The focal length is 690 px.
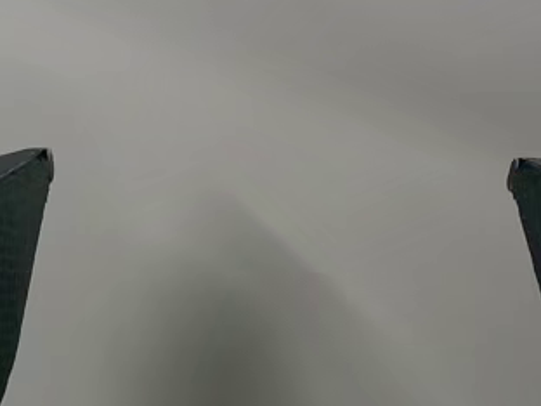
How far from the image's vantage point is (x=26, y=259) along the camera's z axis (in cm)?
9.0

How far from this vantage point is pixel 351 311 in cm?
13.5

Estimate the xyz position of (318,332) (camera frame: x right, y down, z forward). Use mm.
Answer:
(9, 24, 131)

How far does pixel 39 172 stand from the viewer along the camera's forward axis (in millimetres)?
94

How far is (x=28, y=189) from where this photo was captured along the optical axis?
9.1 cm

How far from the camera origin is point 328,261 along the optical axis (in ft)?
0.470

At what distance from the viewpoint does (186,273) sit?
0.449 ft

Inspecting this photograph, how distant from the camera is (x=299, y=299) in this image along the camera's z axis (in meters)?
0.136

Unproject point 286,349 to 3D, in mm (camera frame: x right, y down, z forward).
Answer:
(3, 27, 128)

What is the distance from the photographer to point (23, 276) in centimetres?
8.9

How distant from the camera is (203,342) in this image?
0.127m

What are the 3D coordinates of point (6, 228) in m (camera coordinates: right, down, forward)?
(-0.032, 0.003, 0.081)
